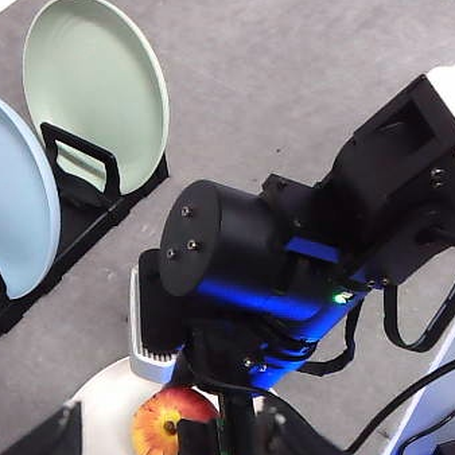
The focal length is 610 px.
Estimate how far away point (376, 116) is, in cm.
28.6
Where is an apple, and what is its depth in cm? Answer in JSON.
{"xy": [152, 430], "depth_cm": 45.3}
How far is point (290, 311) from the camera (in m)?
0.31
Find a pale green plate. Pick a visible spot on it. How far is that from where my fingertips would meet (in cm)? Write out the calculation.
Where the fingertips would meet: pixel (169, 420), depth: about 13.3 cm
Pale green plate: pixel (93, 77), depth: about 63.5 cm
Forward = object depth - fingertip depth = 63.5 - 13.3 = 50.2 cm
Right of the fingertips: about -7.9 cm
Down from the fingertips: about -25.5 cm
Distance = sqrt(forward^2 + right^2 + down^2) = sqrt(50.2^2 + (-7.9)^2 + (-25.5)^2) = 56.9 cm
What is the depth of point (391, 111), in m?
0.28
